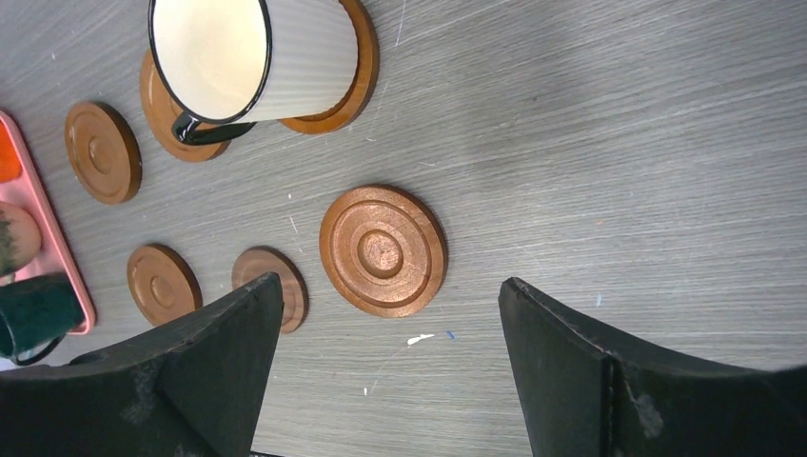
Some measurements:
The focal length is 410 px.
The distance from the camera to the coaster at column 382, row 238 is 32.5 centimeters.
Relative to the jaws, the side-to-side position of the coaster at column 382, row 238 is 1.0 centimeters to the left.
